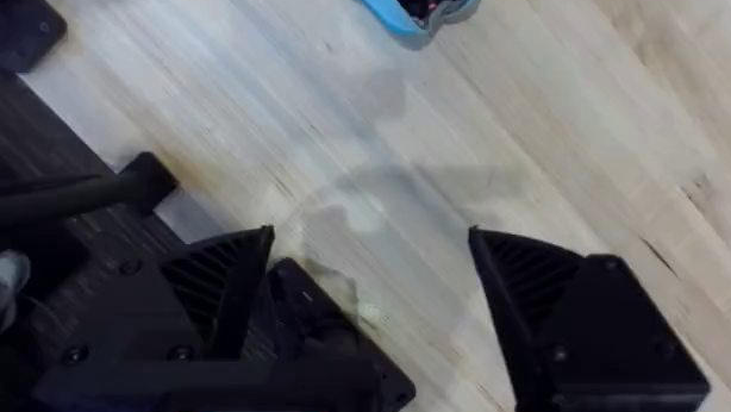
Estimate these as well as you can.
**Question:** the depth at point (350,130), in centimetres? Tell me briefly.
**Answer:** It's about 42.2 centimetres away.

**Question:** the depth at point (360,180), in centimetres? Tell me briefly.
**Answer:** It's about 43.0 centimetres away.

**Question:** the depth at point (392,229), in centimetres? Tell me briefly.
**Answer:** It's about 43.7 centimetres away.

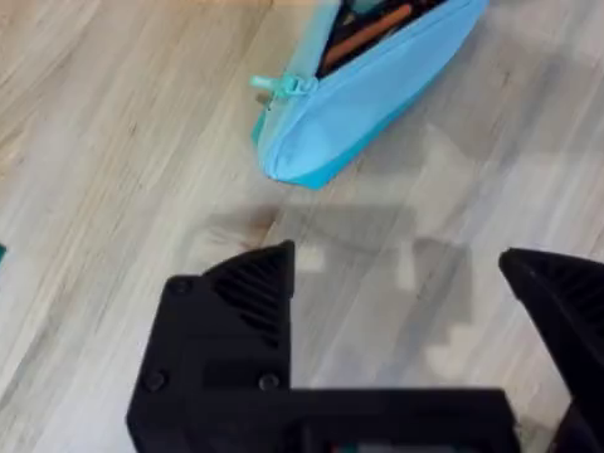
**Question:** the depth at point (78,313), in centimetres? Tell me briefly.
**Answer:** It's about 38.4 centimetres away.

**Question:** the depth at point (380,48), in centimetres? Tell me briefly.
**Answer:** It's about 30.9 centimetres away.

**Question:** the depth at point (43,134), in centimetres? Tell me briefly.
**Answer:** It's about 39.9 centimetres away.

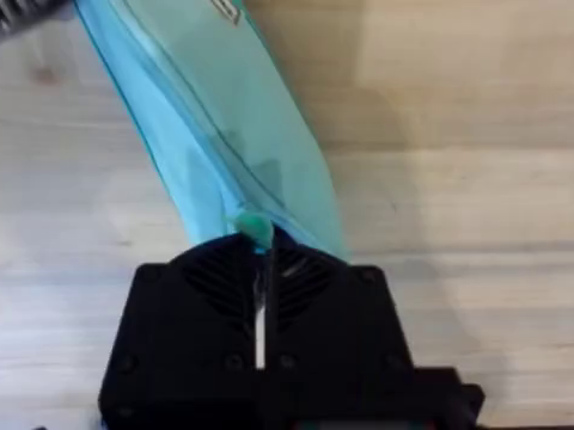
**Question:** the depth at point (63,136), in centimetres? Tell me briefly.
**Answer:** It's about 27.4 centimetres away.

**Question:** the depth at point (30,100), in centimetres? Tell me briefly.
**Answer:** It's about 26.1 centimetres away.

**Question:** the depth at point (555,354), in centimetres? Tell me briefly.
**Answer:** It's about 43.2 centimetres away.

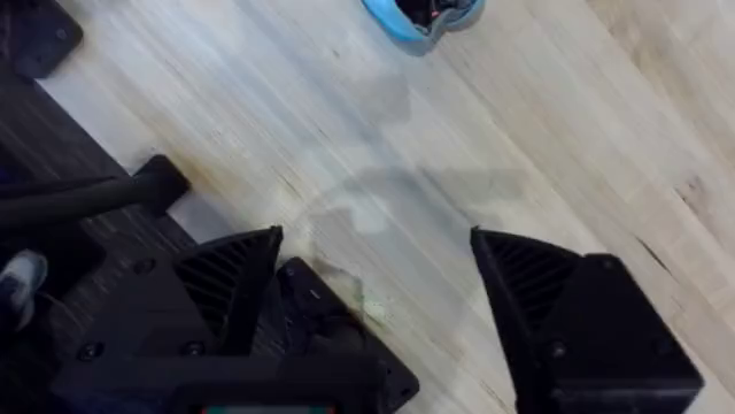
**Question:** the depth at point (8,171), in centimetres? Tell me briefly.
**Answer:** It's about 123.1 centimetres away.

**Question:** the depth at point (55,315), in centimetres? Tell me briefly.
**Answer:** It's about 128.0 centimetres away.

**Question:** the depth at point (225,116), in centimetres? Tell me briefly.
**Answer:** It's about 42.1 centimetres away.

